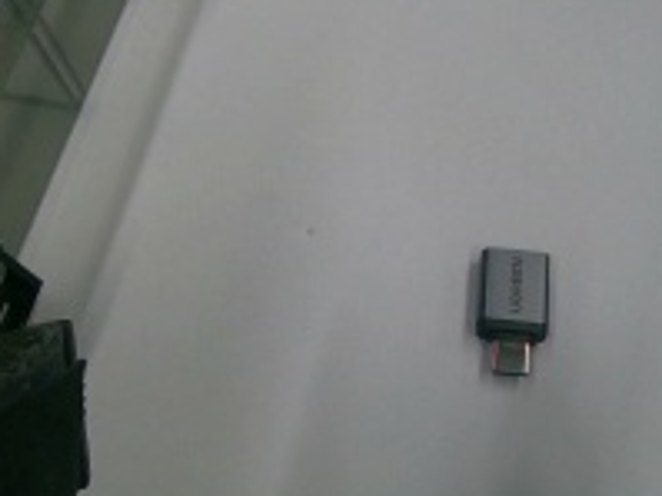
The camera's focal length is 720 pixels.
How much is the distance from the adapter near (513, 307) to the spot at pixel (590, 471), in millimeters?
37 mm.
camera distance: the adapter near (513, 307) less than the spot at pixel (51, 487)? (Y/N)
N.
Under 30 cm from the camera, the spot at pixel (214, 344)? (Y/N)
Y.
